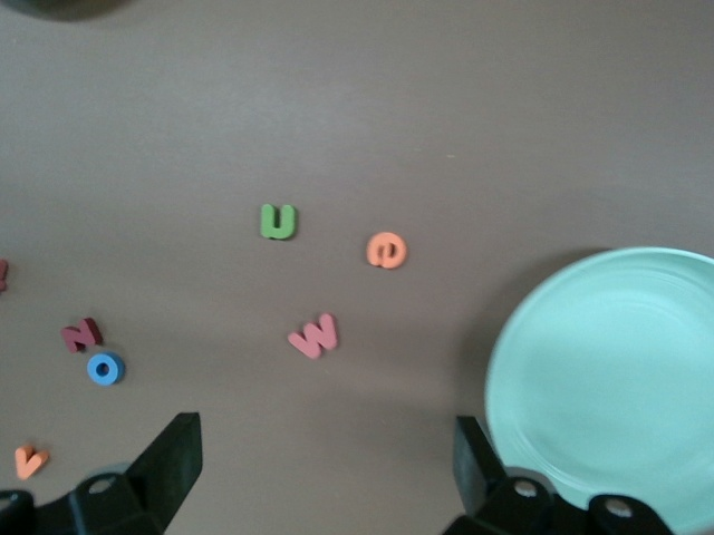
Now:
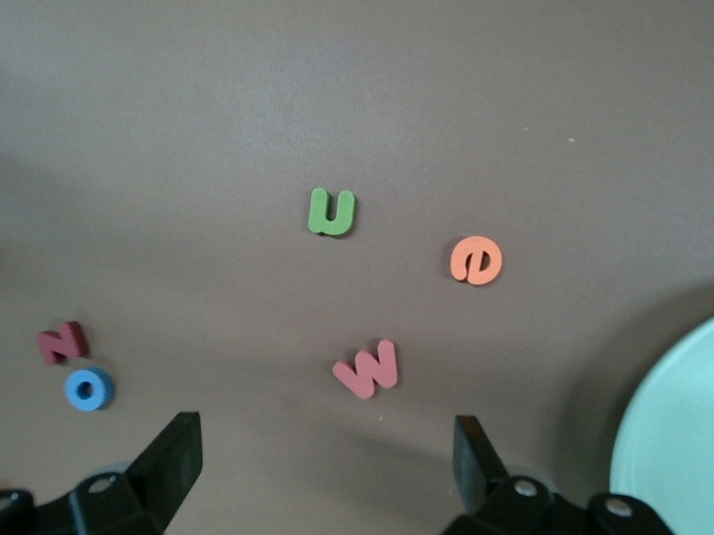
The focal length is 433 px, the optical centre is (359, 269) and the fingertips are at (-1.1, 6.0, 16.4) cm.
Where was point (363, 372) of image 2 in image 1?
[311, 339]
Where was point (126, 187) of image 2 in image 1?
[119, 211]
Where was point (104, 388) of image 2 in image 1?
[117, 367]
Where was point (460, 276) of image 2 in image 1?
[376, 263]
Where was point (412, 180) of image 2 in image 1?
[335, 193]
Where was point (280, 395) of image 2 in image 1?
[252, 361]
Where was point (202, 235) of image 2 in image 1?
[182, 245]
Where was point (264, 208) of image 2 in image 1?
[227, 221]
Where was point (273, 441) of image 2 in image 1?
[250, 397]
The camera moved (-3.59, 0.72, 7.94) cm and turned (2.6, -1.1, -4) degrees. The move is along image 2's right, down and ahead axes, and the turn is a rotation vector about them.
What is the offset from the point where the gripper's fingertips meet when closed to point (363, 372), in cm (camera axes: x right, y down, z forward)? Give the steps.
Same point in image 1: (311, 339)
Lens distortion: small
Without the rotation = (311, 339) rotated by (-2.6, 1.1, 4) degrees = (314, 356)
Parallax in x = 314 - 363 = -49 px
Pixels from centre = 314 - 359 = -45 px
Depth = (focal length · move right - pixels from centre · move ahead) / parallax = (433 · (-3.59) - (-45) · 7.94) / (-49) = (-1554.47 - (-357.3)) / (-49) = -1197.17 / (-49) = 24.4 cm
Right of the camera = (x - centre x) · depth / focal length = (363 - 359) · 24.4 / 433 = 0.2 cm
Down from the camera = (y - centre y) · depth / focal length = (372 - 269) · 24.4 / 433 = 5.8 cm
Offset = (right, down, depth) - fingertips = (0.2, 5.8, 24.4) - (-1.1, 6.0, 16.4) = (1.3, -0.2, 8.0) cm
Between the fingers? no
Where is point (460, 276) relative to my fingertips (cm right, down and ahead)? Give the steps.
Same point in image 1: (376, 263)
Lens distortion: small
Without the rotation = (376, 263) rotated by (-2.6, 1.1, 4) degrees = (384, 284)
Parallax in x = 384 - 460 = -76 px
Pixels from centre = 384 - 359 = 25 px
Depth = (focal length · move right - pixels from centre · move ahead) / parallax = (433 · (-3.59) - 25 · 7.94) / (-76) = (-1554.47 - 198.5) / (-76) = -1752.97 / (-76) = 23.1 cm
Right of the camera = (x - centre x) · depth / focal length = (460 - 359) · 23.1 / 433 = 5.4 cm
Down from the camera = (y - centre y) · depth / focal length = (276 - 269) · 23.1 / 433 = 0.4 cm
Offset = (right, down, depth) - fingertips = (5.4, 0.4, 23.1) - (-1.1, 6.0, 16.4) = (6.5, -5.6, 6.7) cm
Between the fingers? no
